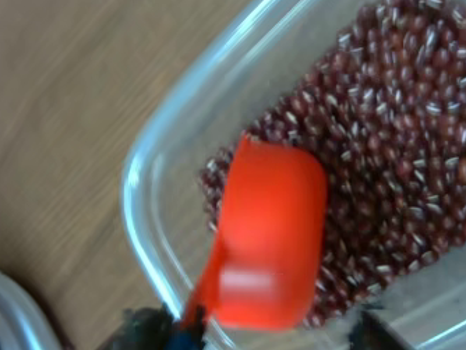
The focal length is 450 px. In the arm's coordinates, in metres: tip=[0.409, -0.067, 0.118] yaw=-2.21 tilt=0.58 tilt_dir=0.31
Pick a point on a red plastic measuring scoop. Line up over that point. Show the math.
Red plastic measuring scoop: pixel (256, 287)
Where the gripper would land: (381, 233)
Error right in the picture ≈ -0.027 m
Error up in the picture ≈ -0.009 m
Picture right, in the arm's axes = (cos(yaw), sin(yaw)) = (cos(-2.21), sin(-2.21)) = (-0.597, -0.803)
Picture up, in the arm's axes = (-sin(yaw), cos(yaw)) = (0.803, -0.597)
Move = error right × picture right + error up × picture up = -0.027 × (-0.597, -0.803) + (-0.009) × (0.803, -0.597) = (0.009, 0.027) m
New position = tip + move = (0.409, -0.067) + (0.009, 0.027) = (0.418, -0.040) m
Distance to move = √(0.009² + 0.027²) = 0.028 m
Lined up to begin with (within 0.02 m)? 0.028 ≥ 0.02, so no
